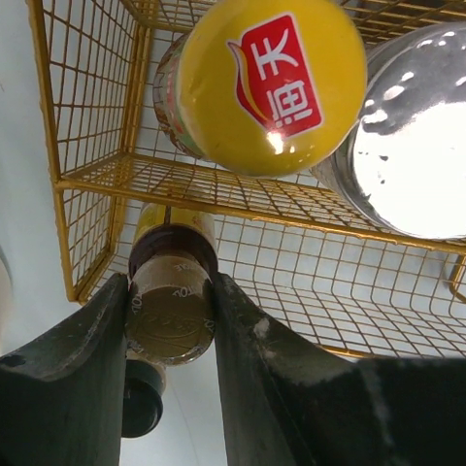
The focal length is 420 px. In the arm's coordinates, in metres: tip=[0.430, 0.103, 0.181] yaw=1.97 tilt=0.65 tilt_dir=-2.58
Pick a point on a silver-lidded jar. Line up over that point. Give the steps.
Silver-lidded jar: pixel (457, 116)
Where the gripper would land: (171, 282)
Gap right in the image ≈ 0.077 m
Gap up in the image ≈ 0.056 m
Image right, in the arm's axes = (cos(yaw), sin(yaw)) = (cos(1.97), sin(1.97)) = (-0.389, 0.921)
Image up, in the arm's axes = (-sin(yaw), cos(yaw)) = (-0.921, -0.389)
Move = gap right · image right + gap up · image up = 0.077 · (-0.389, 0.921) + 0.056 · (-0.921, -0.389) = (-0.082, 0.049) m
Goal = tip + move = (0.430, 0.103) + (-0.082, 0.049) = (0.348, 0.152) m
Distance to move = √((-0.082)² + 0.049²) = 0.096 m
Lined up before moving (within 0.02 m)? 0.096 ≥ 0.02, so no
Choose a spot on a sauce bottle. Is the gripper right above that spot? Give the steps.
Sauce bottle: pixel (171, 301)
Where the gripper would land: (171, 282)
Gap right in the image ≈ 0.003 m
Gap up in the image ≈ 0.004 m
Image right, in the arm's axes = (cos(yaw), sin(yaw)) = (cos(1.97), sin(1.97)) = (-0.389, 0.921)
Image up, in the arm's axes = (-sin(yaw), cos(yaw)) = (-0.921, -0.389)
Move = gap right · image right + gap up · image up = 0.003 · (-0.389, 0.921) + 0.004 · (-0.921, -0.389) = (-0.005, 0.001) m
Goal = tip + move = (0.430, 0.103) + (-0.005, 0.001) = (0.425, 0.104) m
Distance to move = √((-0.005)² + 0.001²) = 0.005 m
Lined up (within 0.02 m)? 0.005 < 0.02, so yes
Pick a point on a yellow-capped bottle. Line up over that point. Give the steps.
Yellow-capped bottle: pixel (273, 83)
Where the gripper would land: (171, 282)
Gap right in the image ≈ 0.025 m
Gap up in the image ≈ 0.060 m
Image right, in the arm's axes = (cos(yaw), sin(yaw)) = (cos(1.97), sin(1.97)) = (-0.389, 0.921)
Image up, in the arm's axes = (-sin(yaw), cos(yaw)) = (-0.921, -0.389)
Move = gap right · image right + gap up · image up = 0.025 · (-0.389, 0.921) + 0.060 · (-0.921, -0.389) = (-0.065, 0.000) m
Goal = tip + move = (0.430, 0.103) + (-0.065, 0.000) = (0.365, 0.103) m
Distance to move = √((-0.065)² + 0.000²) = 0.065 m
Lined up before moving (within 0.02 m)? 0.065 ≥ 0.02, so no
